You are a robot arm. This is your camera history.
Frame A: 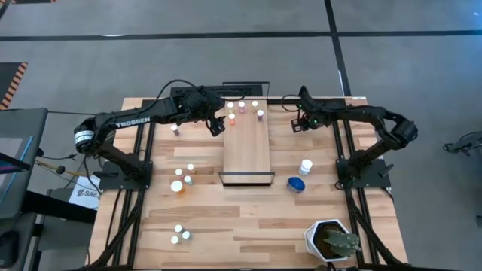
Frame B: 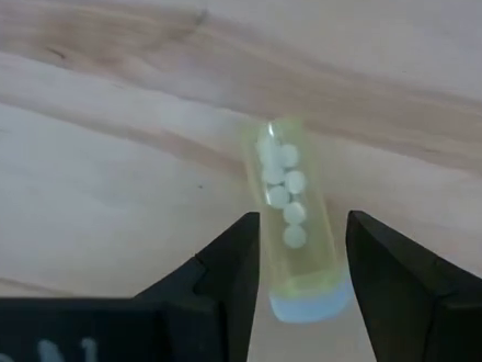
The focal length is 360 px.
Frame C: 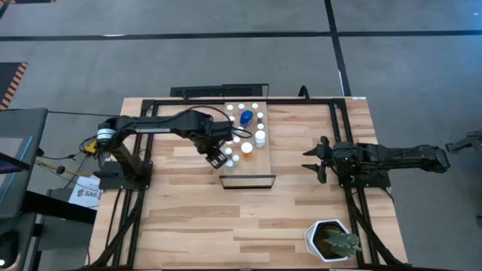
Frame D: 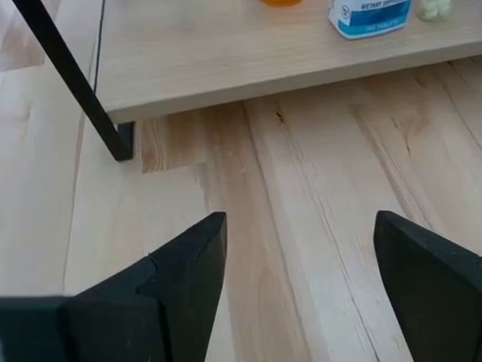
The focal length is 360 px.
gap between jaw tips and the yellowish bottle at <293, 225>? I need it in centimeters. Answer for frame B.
1.9
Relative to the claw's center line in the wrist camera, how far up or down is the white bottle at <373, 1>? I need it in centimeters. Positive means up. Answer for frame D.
7.3
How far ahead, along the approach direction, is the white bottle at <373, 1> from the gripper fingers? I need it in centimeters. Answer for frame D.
14.9
